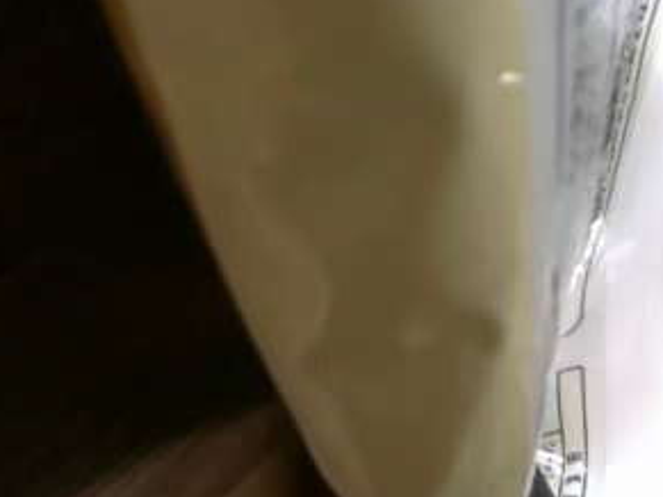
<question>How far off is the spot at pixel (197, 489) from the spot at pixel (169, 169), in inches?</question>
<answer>Straight line: 1.7in.</answer>
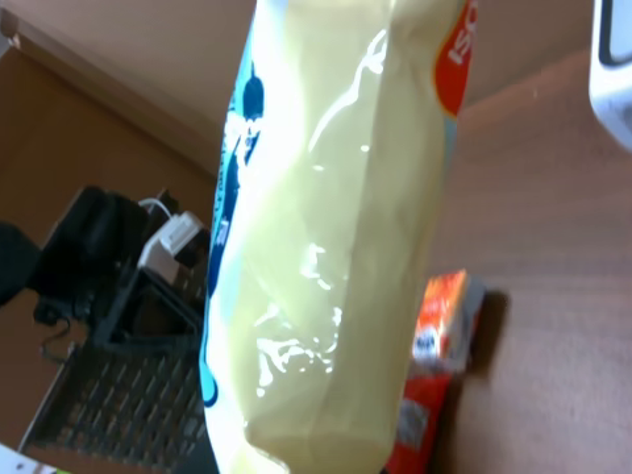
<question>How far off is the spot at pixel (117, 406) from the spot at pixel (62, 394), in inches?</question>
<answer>Straight line: 3.0in.</answer>
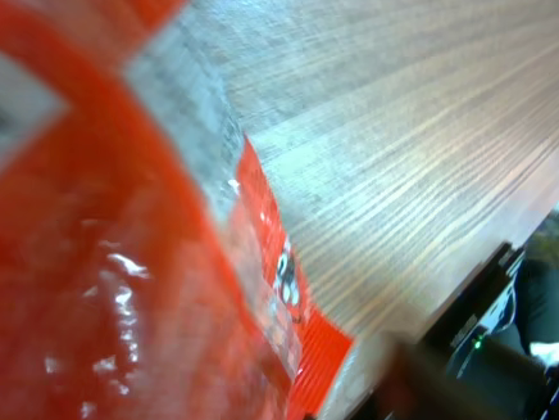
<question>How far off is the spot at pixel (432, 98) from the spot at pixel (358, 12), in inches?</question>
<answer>Straight line: 3.3in.</answer>
